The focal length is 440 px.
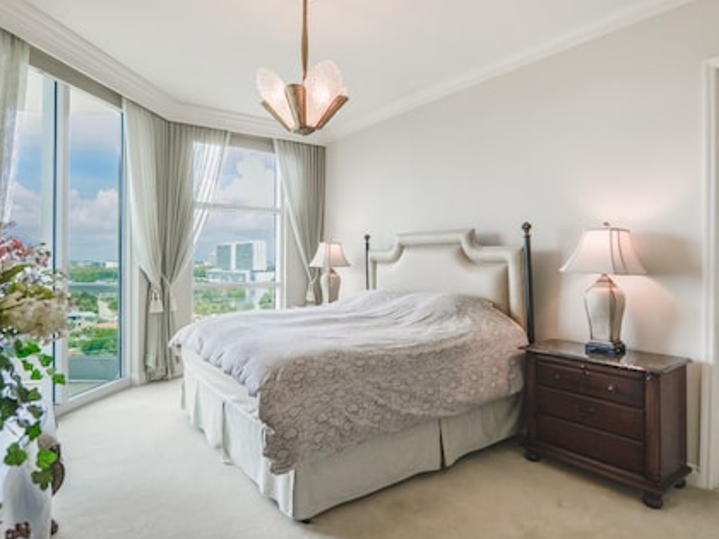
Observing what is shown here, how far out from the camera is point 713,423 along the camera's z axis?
268 centimetres

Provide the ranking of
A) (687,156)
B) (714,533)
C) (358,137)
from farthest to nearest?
(358,137)
(687,156)
(714,533)

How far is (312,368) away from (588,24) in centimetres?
295

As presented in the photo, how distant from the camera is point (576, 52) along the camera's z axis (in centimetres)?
327

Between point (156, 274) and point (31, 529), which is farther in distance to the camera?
point (156, 274)

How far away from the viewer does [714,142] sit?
2643 millimetres

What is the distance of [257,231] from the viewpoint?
5498 millimetres

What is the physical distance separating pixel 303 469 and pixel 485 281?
6.96 ft

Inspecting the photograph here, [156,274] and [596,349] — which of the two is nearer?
[596,349]

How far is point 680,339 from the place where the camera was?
2801 mm

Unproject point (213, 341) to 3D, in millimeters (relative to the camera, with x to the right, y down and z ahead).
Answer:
(-946, 458, 2766)

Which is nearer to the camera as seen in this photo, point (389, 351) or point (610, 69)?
point (389, 351)

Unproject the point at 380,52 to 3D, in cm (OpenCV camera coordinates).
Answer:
(15, -172, 350)

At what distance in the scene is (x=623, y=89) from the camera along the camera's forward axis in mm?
3031

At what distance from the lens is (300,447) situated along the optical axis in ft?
6.99

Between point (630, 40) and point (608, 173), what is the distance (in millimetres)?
858

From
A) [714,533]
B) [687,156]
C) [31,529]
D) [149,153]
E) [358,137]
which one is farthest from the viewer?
[358,137]

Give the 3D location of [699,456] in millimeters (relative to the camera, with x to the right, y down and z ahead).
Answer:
(1951, 1081, 2712)

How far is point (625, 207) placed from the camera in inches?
119

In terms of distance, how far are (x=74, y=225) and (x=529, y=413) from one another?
3.94 meters

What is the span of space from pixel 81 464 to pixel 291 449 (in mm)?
1636

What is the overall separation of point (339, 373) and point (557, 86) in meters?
2.68

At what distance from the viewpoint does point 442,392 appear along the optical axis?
8.86ft
